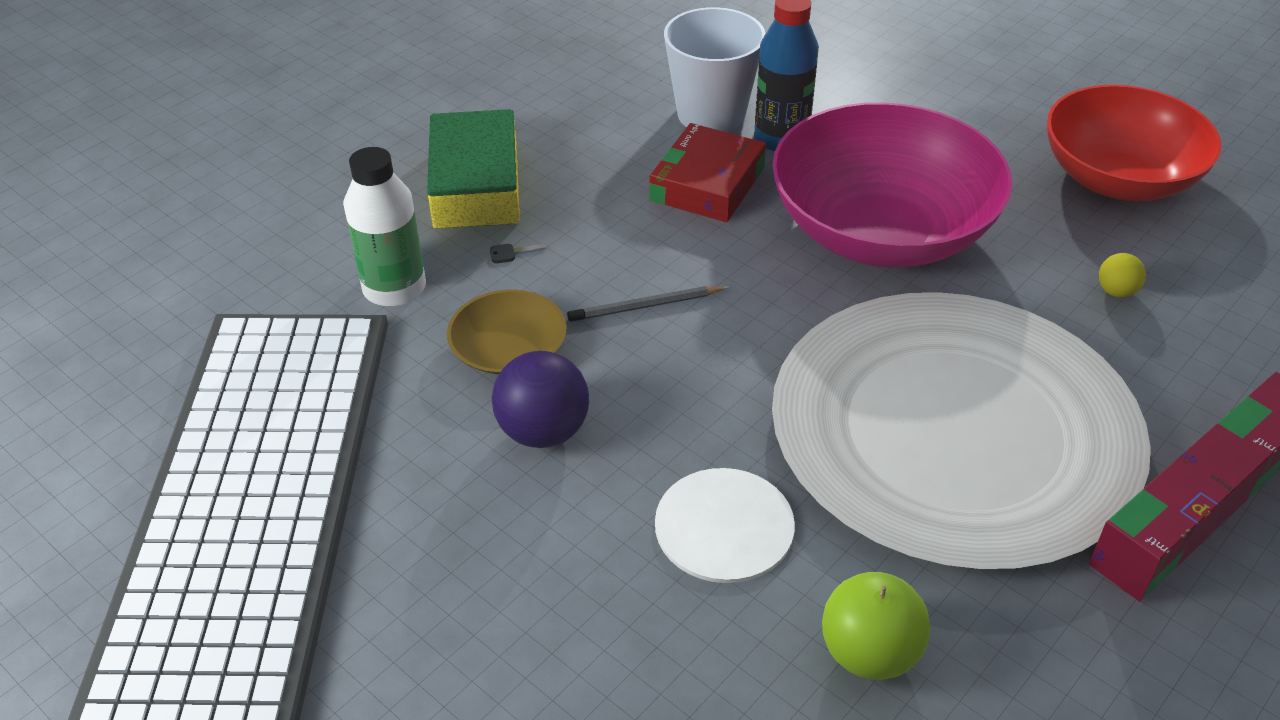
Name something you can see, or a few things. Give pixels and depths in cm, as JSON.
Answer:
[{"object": "bowl", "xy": [504, 328], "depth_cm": 97.0}, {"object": "ball", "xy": [1122, 275], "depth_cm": 97.2}]

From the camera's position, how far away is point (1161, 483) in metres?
0.806

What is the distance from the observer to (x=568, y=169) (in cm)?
111.7

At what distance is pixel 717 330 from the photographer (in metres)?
0.973

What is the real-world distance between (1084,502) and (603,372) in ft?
1.133

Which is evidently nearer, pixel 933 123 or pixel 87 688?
pixel 87 688

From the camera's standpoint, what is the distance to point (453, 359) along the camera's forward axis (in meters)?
0.953

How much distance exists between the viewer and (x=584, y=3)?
51.87 inches

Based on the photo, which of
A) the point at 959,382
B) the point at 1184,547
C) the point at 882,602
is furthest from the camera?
the point at 959,382

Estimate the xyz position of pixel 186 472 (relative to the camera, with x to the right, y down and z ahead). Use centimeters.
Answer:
(-30.4, 7.5, 85.8)

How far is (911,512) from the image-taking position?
837 millimetres

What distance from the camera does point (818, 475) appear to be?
0.855m

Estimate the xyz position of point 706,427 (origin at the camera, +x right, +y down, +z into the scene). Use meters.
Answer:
(0.047, 0.048, 0.903)

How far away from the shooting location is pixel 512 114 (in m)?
1.107

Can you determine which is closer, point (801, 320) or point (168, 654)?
point (168, 654)

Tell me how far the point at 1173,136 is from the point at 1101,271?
0.680 ft

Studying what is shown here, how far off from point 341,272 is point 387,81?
276 mm

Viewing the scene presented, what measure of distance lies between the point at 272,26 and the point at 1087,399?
2.848ft
